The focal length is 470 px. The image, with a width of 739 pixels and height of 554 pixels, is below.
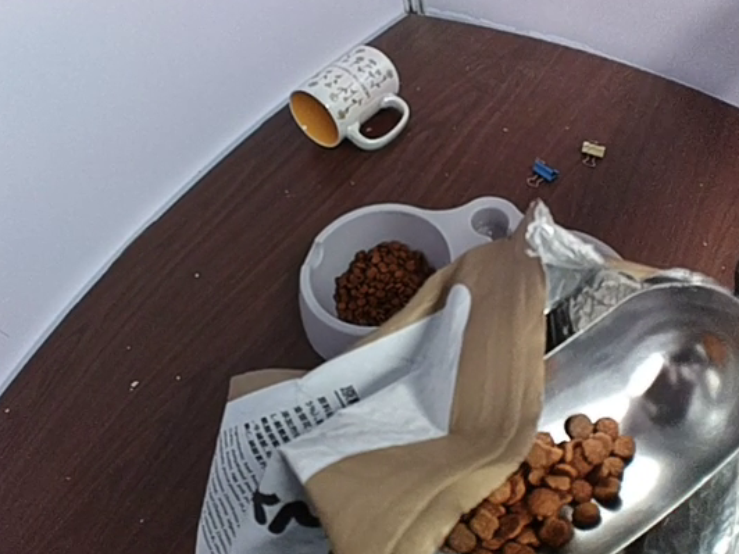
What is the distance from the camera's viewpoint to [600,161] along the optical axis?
1.570 ft

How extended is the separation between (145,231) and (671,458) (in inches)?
23.89

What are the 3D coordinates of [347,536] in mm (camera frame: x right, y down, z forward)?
(-3, 41, 67)

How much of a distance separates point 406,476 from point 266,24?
678 mm

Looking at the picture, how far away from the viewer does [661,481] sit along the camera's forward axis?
0.360 ft

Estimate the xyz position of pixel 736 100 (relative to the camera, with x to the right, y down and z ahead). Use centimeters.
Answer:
(55.7, -27.1, 52.4)

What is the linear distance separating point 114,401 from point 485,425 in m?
0.45

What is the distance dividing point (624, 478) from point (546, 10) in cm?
77.1

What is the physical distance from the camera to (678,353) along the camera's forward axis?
12.5cm

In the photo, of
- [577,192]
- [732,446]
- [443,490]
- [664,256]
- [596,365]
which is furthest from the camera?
[577,192]

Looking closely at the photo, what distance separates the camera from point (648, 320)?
126mm

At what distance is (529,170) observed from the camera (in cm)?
49.0

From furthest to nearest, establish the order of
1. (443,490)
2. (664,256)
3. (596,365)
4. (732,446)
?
(664,256) > (596,365) > (732,446) > (443,490)

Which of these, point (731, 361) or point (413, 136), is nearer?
point (731, 361)

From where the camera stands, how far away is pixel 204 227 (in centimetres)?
54.2

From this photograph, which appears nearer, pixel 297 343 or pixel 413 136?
pixel 297 343

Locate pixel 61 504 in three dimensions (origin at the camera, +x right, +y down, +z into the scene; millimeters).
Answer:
(-313, 229, 365)

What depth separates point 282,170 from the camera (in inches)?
22.53

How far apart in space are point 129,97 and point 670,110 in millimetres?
699

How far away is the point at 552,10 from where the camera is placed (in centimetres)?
65.1

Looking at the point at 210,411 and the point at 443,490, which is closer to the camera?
the point at 443,490

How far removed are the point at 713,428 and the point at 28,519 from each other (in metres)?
0.57

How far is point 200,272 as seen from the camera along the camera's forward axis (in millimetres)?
500
